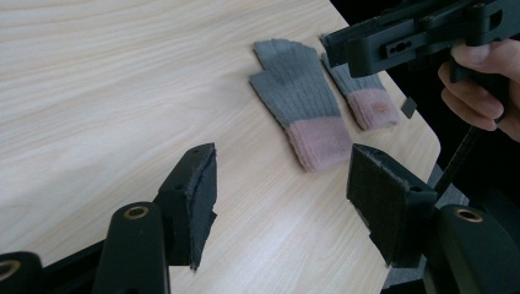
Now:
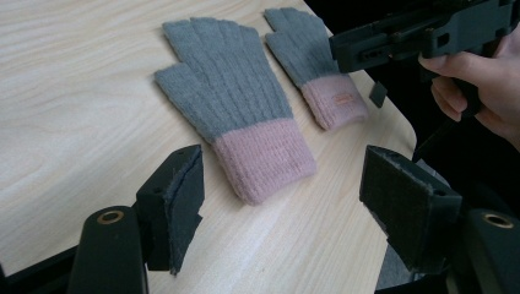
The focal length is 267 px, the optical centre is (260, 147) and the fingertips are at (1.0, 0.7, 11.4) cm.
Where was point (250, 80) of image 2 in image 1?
[311, 86]
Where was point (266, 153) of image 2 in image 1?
[323, 138]
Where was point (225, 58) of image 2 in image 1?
[294, 69]
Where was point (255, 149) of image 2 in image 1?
[315, 135]
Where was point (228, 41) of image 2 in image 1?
[296, 56]
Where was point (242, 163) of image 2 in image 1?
[307, 142]
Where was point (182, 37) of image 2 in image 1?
[266, 52]
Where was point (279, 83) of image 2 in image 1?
[331, 90]
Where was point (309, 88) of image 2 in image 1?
[353, 96]
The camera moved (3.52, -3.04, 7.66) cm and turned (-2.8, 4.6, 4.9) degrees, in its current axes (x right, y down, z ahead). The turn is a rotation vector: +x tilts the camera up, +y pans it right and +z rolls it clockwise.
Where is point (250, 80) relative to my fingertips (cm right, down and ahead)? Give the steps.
Same point in image 1: (311, 86)
Lens distortion: small
Corrected for the turn = (311, 86) rotated by (2.8, -4.6, -4.9) degrees = (284, 70)
Parallax in x = 284 − 250 = 34 px
Pixels from centre = 284 − 260 = 24 px
Depth = (focal length × move right − pixels from centre × move ahead) ÷ parallax = (267 × 3.52 − 24 × 7.66) ÷ 34 = (939.84 − 183.84) ÷ 34 = 756 ÷ 34 = 22.2 cm
Right of the camera = (x − centre x) × depth ÷ focal length = (250 − 260) × 22.2 ÷ 267 = -0.8 cm
Down from the camera = (y − centre y) × depth ÷ focal length = (80 − 147) × 22.2 ÷ 267 = -5.6 cm
Offset = (right, down, depth) − fingertips = (-0.8, -5.6, 22.2) − (1.0, 0.7, 11.4) = (-1.8, -6.3, 10.8) cm
Would closing now pinch that exact spot? no
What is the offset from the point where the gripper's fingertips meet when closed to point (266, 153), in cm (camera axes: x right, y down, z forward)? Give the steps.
Same point in image 1: (323, 138)
Lens distortion: small
Corrected for the turn = (323, 138) rotated by (2.8, -4.6, -4.9) degrees = (299, 121)
Parallax in x = 299 − 266 = 33 px
Pixels from centre = 299 − 260 = 39 px
Depth = (focal length × move right − pixels from centre × move ahead) ÷ parallax = (267 × 3.52 − 39 × 7.66) ÷ 33 = (939.84 − 298.74) ÷ 33 = 641.1 ÷ 33 = 19.4 cm
Right of the camera = (x − centre x) × depth ÷ focal length = (266 − 260) × 19.4 ÷ 267 = 0.4 cm
Down from the camera = (y − centre y) × depth ÷ focal length = (153 − 147) × 19.4 ÷ 267 = 0.4 cm
Offset = (right, down, depth) − fingertips = (0.4, 0.4, 19.4) − (1.0, 0.7, 11.4) = (-0.6, -0.3, 8.0) cm
Would closing now pinch that exact spot? no
